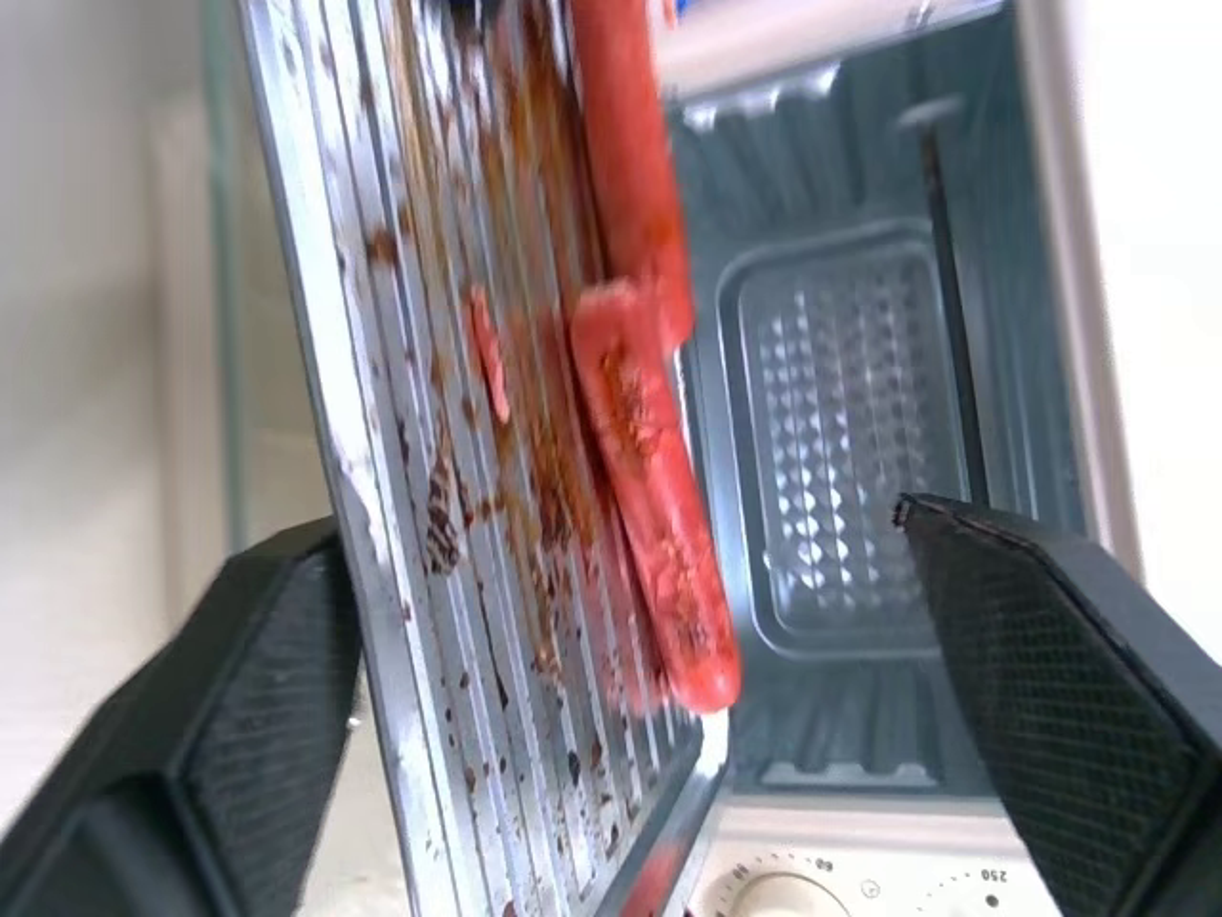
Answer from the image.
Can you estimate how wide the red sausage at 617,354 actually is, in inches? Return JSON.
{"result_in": 0.7}
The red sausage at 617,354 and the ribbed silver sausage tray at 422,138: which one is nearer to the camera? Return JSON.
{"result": "ribbed silver sausage tray"}
